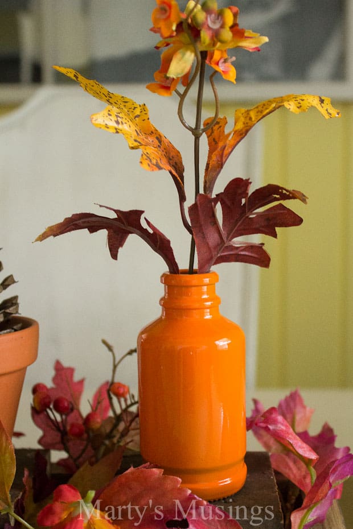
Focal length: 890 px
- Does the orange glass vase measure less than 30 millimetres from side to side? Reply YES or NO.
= NO.
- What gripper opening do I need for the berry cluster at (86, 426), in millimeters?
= 75
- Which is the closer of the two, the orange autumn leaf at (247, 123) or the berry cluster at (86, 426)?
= orange autumn leaf
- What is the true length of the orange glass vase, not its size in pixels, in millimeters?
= 136
